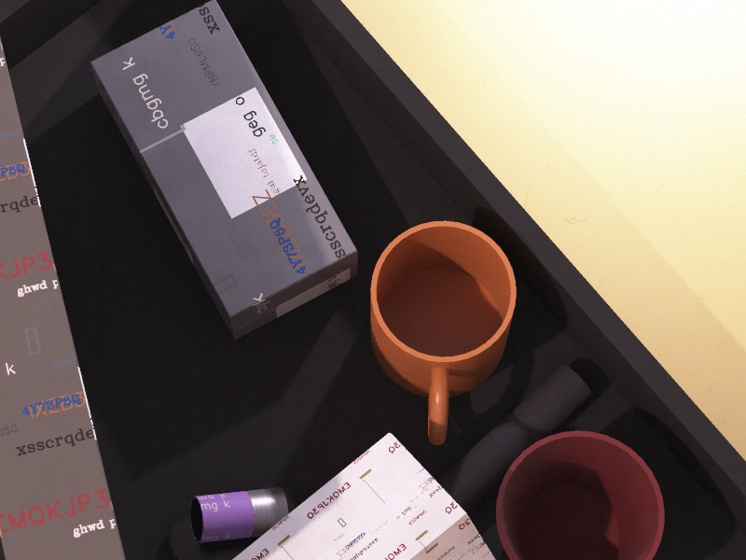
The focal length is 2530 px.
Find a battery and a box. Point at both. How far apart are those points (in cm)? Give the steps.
Battery: pixel (237, 514), depth ~ 140.5 cm
Box: pixel (225, 168), depth ~ 143.9 cm
Offset across the image ~ 19.3 cm
Depth offset = 143.9 - 140.5 = 3.4 cm
Straight-line distance = sqrt(offset across the image**2 + depth offset**2) = sqrt(19.3**2 + 3.4**2) = 19.6 cm
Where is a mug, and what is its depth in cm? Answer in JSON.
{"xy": [441, 313], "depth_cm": 147.2}
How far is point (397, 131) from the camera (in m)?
1.49
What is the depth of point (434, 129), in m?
1.43
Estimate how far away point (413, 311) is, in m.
1.47
